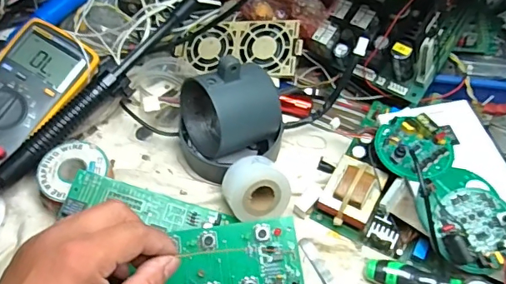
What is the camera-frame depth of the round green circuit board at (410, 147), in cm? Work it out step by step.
Opposite edges: (373, 142), (457, 142)
Physical size across the line of sight: about 8.0 cm
Apparent size = 457 - 373 = 84 px
Focal length: about 470 px
Depth = focal length * physical size / apparent size = 470 * 8.0 / 84 = 44.8 cm
